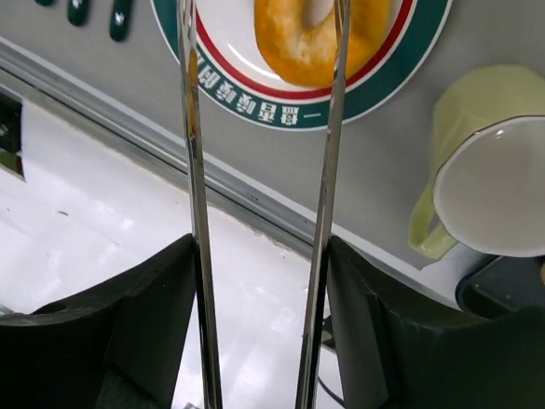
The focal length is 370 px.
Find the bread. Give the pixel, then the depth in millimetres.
319,20, 235 millimetres
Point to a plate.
249,104
